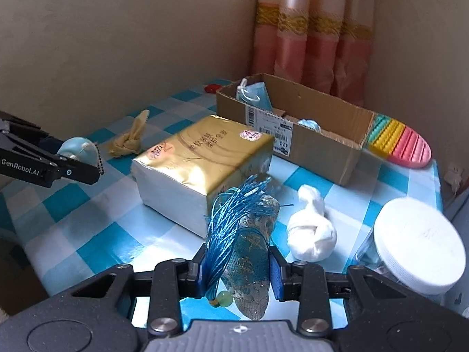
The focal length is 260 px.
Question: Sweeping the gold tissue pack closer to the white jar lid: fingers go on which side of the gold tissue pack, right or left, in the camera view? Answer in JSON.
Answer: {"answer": "left"}

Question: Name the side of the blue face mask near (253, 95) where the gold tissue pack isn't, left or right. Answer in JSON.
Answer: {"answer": "right"}

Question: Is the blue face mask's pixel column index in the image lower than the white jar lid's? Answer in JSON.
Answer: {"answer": "yes"}

